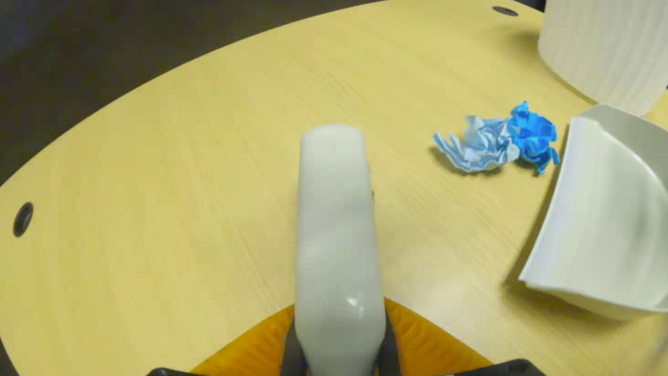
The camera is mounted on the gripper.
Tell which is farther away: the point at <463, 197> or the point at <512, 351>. The point at <463, 197>.
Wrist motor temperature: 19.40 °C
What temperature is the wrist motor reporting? 19.40 °C
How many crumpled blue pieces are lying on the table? Two
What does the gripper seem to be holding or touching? A long, smooth white object
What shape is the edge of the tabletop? The tabletop has a curved, rounded edge.
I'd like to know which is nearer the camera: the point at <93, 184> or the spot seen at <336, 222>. The spot seen at <336, 222>.
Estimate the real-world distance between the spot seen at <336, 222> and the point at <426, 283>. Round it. 0.08 m.
